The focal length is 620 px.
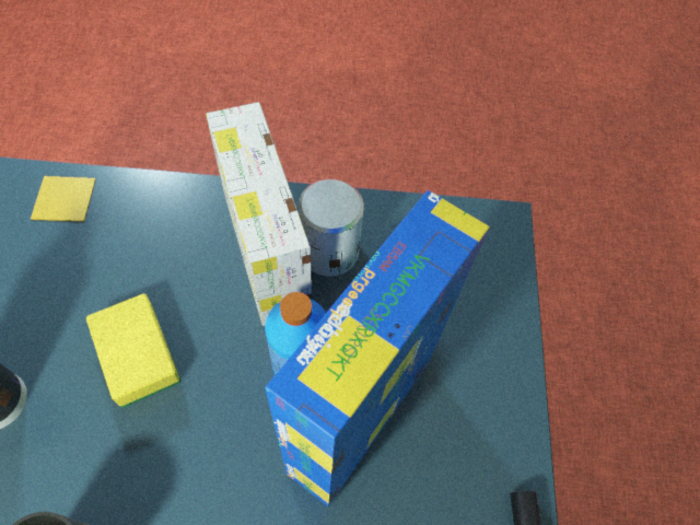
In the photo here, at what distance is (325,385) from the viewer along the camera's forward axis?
15.60 inches

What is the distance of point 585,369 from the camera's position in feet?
4.67

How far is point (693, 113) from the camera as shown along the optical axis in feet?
6.00

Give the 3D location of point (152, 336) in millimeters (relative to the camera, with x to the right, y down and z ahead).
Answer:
(-220, 82, 688)

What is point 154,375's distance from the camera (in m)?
0.67

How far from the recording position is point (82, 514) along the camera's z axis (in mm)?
629

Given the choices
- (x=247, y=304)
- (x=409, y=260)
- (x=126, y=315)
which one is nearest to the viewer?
(x=409, y=260)

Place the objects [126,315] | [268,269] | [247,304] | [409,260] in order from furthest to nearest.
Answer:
[247,304], [126,315], [268,269], [409,260]

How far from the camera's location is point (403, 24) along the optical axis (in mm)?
1958

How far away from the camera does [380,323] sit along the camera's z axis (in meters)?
0.42

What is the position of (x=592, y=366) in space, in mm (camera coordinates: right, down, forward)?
(559, 241, 1426)

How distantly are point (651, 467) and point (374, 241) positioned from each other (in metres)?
0.93

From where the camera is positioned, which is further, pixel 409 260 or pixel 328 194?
pixel 328 194

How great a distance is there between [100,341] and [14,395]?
0.10 metres

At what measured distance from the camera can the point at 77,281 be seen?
2.477ft

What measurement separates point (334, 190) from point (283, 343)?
0.19 meters

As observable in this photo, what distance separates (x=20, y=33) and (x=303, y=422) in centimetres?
192.6

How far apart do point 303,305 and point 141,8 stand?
1.71m

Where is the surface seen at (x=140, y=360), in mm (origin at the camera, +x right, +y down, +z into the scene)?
(-229, 107, 674)

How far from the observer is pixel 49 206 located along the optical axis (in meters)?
0.80

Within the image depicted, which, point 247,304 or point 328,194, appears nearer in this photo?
point 328,194

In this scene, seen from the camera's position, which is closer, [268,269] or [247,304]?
[268,269]

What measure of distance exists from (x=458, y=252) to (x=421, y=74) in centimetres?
151.8
